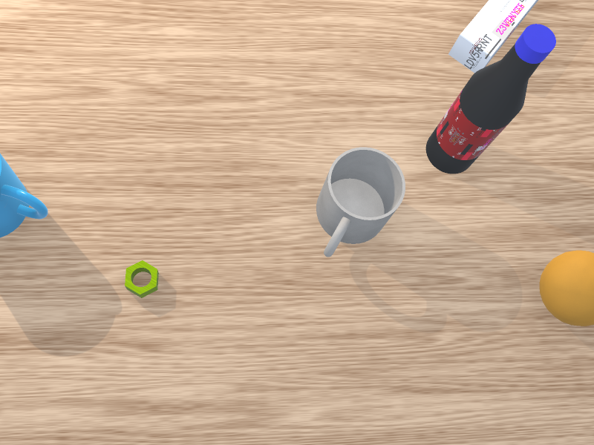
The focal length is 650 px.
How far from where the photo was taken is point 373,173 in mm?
722

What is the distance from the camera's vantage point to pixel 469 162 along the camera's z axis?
0.75 m

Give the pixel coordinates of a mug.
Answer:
(361,194)

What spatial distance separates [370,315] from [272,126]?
0.25 metres

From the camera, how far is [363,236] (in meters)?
0.70

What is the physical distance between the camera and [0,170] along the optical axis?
608 millimetres

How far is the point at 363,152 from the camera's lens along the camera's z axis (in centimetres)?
68.4

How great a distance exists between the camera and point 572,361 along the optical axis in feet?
2.34

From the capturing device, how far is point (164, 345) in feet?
2.19

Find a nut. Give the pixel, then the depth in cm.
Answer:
(136, 270), 67.8 cm

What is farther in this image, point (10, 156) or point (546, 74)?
point (546, 74)

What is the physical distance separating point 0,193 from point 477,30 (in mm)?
575

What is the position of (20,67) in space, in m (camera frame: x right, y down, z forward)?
(-0.322, -0.180, 0.751)

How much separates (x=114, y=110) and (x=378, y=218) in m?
0.33

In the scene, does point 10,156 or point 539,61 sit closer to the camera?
point 539,61

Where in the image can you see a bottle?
[488,103]

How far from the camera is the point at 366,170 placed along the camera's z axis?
0.72 metres

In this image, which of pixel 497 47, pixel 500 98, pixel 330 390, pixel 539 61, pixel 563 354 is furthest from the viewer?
pixel 497 47

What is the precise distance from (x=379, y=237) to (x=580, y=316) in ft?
0.74

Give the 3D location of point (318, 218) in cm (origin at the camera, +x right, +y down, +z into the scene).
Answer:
(2.4, -0.5, 73.3)
